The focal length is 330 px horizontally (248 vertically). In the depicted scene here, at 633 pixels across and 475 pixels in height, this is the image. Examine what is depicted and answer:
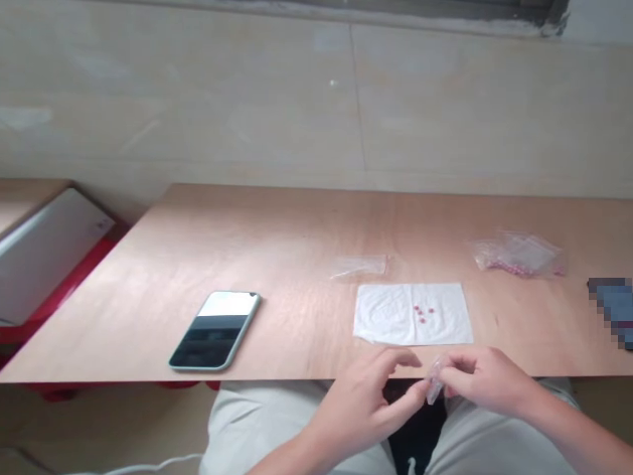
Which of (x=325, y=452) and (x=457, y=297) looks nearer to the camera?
(x=325, y=452)

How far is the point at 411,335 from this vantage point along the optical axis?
1.478ft

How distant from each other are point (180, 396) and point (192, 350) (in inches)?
25.74

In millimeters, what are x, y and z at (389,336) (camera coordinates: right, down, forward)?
(99, 189, 456)

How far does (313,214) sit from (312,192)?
3.54 inches

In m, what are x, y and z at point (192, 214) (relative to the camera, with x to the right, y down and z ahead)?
(-0.223, -0.053, 0.771)

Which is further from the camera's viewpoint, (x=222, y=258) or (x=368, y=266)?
(x=222, y=258)

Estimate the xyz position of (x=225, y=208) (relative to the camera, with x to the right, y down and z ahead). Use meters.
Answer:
(-0.168, -0.073, 0.776)

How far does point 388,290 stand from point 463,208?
12.85 inches

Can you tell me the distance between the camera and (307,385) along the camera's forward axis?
1.465ft

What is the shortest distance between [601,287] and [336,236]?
494mm

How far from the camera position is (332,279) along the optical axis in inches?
22.34

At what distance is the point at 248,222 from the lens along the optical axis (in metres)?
0.73

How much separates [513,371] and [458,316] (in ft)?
0.59

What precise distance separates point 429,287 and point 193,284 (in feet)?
1.23

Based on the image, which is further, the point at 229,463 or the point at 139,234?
the point at 139,234

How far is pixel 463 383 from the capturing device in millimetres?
277

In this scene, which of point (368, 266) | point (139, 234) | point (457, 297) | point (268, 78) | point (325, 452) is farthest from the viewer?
point (139, 234)

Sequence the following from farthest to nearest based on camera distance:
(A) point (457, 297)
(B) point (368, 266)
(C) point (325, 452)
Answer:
(B) point (368, 266)
(A) point (457, 297)
(C) point (325, 452)

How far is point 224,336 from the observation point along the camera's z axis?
508mm

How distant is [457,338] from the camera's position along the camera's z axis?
0.43 meters

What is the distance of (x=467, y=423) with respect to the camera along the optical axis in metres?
0.38

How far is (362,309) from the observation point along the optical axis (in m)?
0.51
